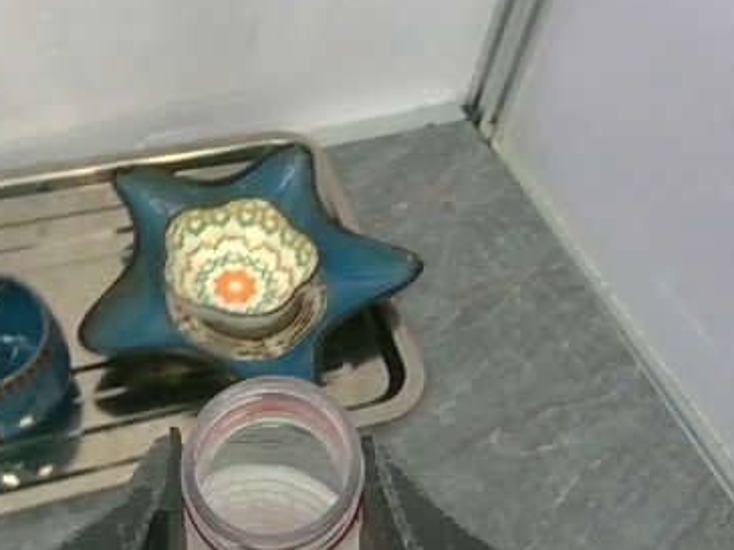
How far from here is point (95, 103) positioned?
558 millimetres

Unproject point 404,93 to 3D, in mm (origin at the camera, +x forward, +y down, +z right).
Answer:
(688, -152, 30)

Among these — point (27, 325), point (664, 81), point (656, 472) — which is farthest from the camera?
point (664, 81)

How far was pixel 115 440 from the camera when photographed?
0.447m

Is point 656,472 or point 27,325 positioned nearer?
point 27,325

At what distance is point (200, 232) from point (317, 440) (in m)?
0.376

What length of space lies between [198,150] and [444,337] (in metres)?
0.236

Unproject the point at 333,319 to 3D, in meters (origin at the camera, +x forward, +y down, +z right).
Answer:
(0.484, 0.028, -0.021)

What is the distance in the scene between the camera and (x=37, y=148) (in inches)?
22.15

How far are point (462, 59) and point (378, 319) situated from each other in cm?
27.1

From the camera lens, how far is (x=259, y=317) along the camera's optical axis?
18.43 inches

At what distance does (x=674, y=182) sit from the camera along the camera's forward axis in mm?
557

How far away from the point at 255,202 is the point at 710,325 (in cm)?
31.6

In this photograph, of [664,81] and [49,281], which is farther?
[664,81]

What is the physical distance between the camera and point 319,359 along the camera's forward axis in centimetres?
46.0

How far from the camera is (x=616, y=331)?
56.4 cm

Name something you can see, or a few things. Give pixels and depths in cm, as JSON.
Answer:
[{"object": "blue star-shaped dish", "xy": [359, 268], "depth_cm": 51.0}]

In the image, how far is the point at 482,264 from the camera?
0.584 metres
